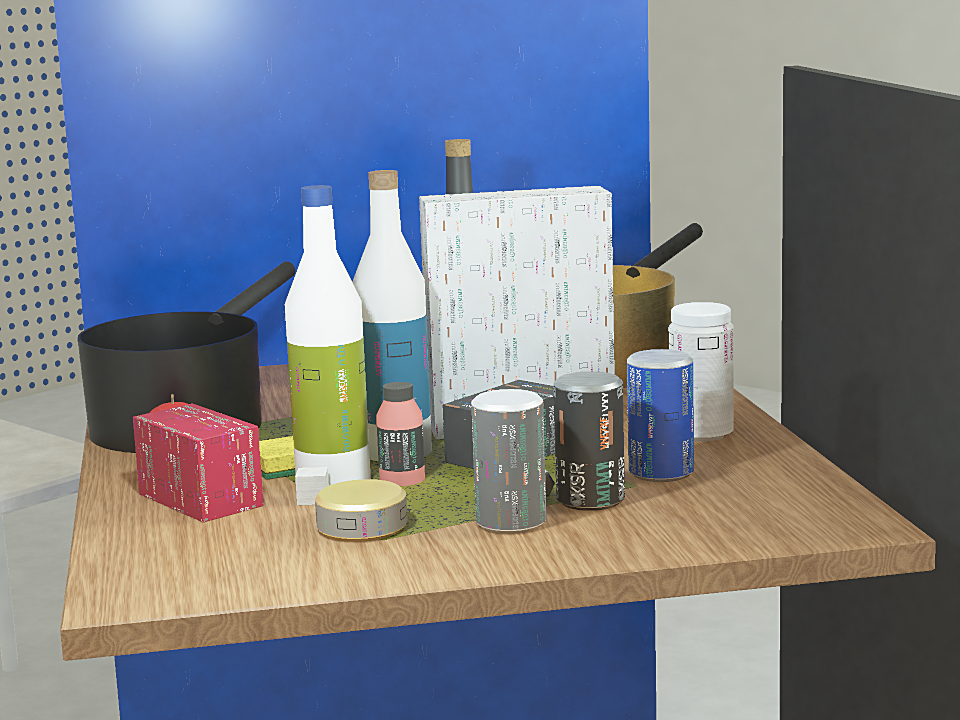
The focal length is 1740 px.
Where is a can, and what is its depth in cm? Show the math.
Pixel: (660, 415)
Endpoints: (660, 349), (660, 481)
Apparent size = 481 − 349 = 132 px
Actual size ≈ 13.1 cm
Depth = focal length × actual size / apparent size = 1740 × 13.1 / 132 = 172.7 cm
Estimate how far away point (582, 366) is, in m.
1.905
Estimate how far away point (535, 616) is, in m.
2.520
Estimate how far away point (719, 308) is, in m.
1.848
